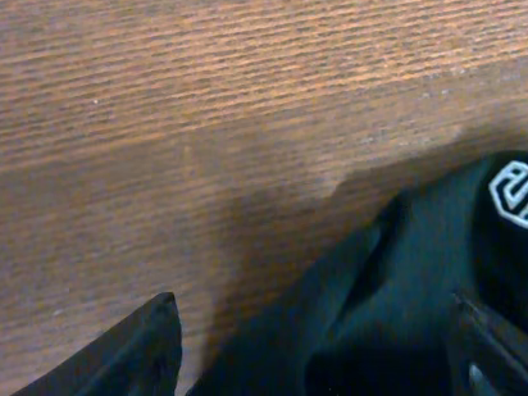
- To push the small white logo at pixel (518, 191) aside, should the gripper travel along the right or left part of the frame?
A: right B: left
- A: right
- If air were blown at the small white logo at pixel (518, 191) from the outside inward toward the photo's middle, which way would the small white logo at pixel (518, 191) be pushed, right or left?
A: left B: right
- A: left
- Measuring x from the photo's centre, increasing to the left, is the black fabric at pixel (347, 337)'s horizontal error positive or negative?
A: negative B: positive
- A: negative
